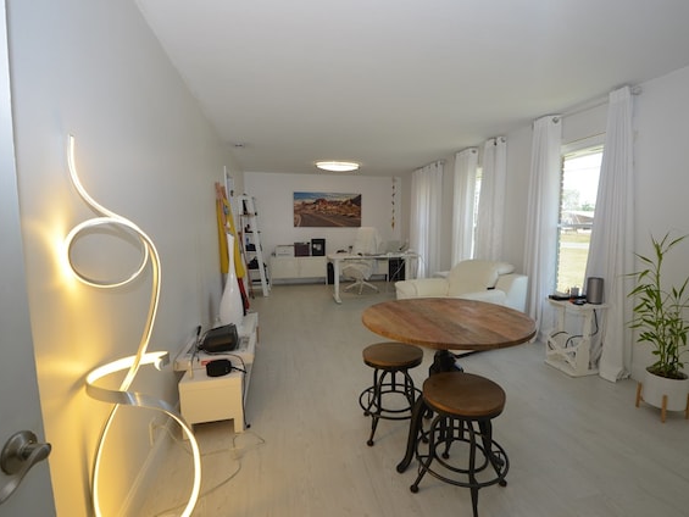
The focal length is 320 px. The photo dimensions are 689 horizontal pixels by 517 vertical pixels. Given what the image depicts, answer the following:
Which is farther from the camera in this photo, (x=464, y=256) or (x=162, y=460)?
(x=464, y=256)

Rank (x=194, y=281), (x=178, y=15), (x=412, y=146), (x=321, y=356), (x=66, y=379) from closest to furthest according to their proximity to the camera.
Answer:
(x=66, y=379) < (x=178, y=15) < (x=194, y=281) < (x=321, y=356) < (x=412, y=146)

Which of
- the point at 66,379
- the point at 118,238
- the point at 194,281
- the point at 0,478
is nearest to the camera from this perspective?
the point at 0,478

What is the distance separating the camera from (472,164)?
4.57m

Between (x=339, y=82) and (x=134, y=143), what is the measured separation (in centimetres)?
159

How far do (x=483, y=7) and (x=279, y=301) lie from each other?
4755mm

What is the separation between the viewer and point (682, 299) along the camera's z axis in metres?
2.33

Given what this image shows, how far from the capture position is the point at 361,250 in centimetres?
608

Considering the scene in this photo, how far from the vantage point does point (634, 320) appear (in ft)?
8.53

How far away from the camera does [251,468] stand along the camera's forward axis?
1732 mm

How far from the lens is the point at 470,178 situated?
4.60 metres

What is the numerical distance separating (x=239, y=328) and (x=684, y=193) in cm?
349

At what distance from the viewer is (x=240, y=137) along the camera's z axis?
4104 mm

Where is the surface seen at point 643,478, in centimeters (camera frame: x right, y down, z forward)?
(152, 112, 160)

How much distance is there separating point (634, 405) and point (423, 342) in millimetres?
2005

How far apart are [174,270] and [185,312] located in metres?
0.41

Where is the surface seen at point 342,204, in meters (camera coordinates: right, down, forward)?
(-0.05, -1.24, 7.30)

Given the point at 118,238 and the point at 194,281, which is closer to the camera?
the point at 118,238

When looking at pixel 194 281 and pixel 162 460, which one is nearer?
pixel 162 460

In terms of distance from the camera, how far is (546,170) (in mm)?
3271

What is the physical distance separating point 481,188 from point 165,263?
13.0ft

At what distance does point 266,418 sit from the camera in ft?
7.16

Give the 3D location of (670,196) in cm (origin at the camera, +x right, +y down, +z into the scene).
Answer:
(248, -47, 238)
